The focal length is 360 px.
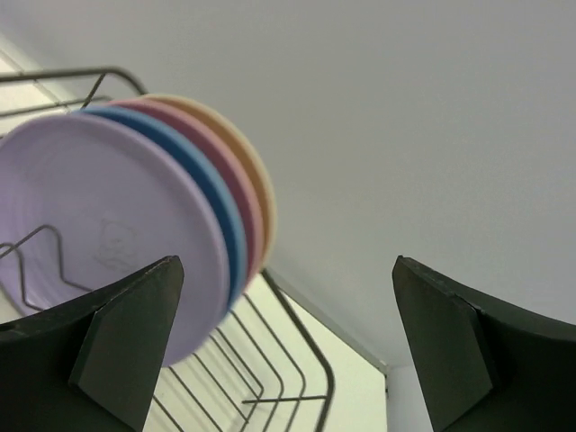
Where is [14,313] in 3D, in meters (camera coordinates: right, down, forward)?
(-0.213, 0.078, 0.276)

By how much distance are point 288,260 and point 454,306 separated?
1.571 feet

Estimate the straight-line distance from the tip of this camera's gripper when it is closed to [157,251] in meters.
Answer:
0.117

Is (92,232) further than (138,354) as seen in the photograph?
Yes

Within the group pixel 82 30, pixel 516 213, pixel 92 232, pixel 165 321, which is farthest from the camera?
pixel 516 213

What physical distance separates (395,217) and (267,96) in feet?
0.750

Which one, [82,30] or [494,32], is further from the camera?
[82,30]

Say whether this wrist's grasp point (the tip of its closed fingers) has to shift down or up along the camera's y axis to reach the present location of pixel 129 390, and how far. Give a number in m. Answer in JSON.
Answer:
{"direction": "down", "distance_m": 0.030}

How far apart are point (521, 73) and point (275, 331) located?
0.437m

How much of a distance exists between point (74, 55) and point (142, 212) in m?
0.265

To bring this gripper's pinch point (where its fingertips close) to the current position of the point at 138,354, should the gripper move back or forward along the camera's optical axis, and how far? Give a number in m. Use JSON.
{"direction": "back", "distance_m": 0.041}

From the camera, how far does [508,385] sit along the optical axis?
0.069m

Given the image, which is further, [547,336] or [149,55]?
[149,55]

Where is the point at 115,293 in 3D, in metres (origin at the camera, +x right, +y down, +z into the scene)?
(-0.048, 0.022, 0.100)

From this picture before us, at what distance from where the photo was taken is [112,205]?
0.225 m

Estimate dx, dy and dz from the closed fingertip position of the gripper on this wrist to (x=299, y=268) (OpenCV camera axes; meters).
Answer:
(0.023, 0.067, 0.428)

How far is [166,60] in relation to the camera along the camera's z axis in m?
0.366

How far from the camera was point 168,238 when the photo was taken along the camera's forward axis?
8.89 inches

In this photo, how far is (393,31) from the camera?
31.5 cm

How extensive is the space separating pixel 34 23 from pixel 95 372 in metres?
0.419

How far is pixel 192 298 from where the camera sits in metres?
0.238

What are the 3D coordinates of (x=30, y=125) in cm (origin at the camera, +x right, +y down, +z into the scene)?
(-14.9, -5.2, 20.5)

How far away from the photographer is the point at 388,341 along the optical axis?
701 millimetres

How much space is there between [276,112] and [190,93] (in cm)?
9.7

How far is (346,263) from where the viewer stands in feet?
1.807

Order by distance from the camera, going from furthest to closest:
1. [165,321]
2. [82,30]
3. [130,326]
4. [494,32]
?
[82,30]
[494,32]
[165,321]
[130,326]

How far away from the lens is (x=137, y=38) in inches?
13.93
